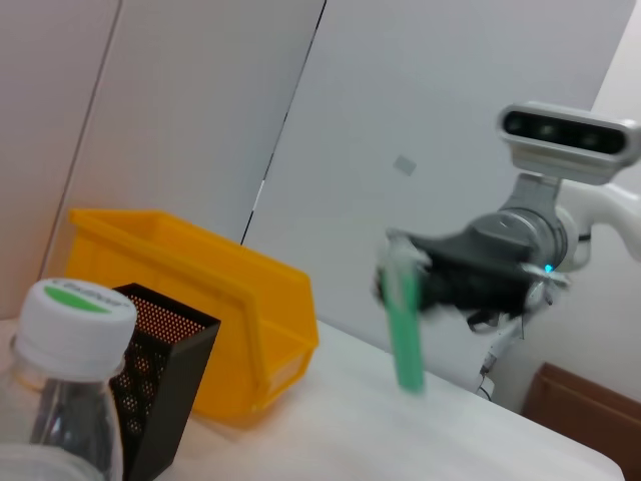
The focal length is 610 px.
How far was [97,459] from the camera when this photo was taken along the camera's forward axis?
0.185m

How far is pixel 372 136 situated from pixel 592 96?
29.3 centimetres

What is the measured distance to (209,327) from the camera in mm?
396

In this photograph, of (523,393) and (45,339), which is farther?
(523,393)

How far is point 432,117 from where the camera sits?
861 millimetres

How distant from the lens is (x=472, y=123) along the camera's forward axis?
33.23 inches

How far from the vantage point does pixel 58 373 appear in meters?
0.169

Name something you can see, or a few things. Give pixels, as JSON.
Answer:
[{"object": "stick", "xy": [403, 327]}]

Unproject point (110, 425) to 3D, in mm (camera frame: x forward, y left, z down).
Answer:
(191, 63, 57)

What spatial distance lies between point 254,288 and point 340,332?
0.307 m

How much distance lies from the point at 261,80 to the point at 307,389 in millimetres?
422

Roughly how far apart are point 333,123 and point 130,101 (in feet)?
1.224

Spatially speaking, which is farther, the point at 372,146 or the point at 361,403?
the point at 372,146

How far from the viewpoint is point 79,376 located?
17.2cm

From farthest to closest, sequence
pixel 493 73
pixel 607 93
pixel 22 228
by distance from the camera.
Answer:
pixel 607 93
pixel 493 73
pixel 22 228

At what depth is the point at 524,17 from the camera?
818 millimetres

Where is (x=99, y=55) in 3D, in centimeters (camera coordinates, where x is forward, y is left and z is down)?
(54.6, 19.0, -16.7)

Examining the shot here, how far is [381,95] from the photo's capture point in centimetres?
88.4
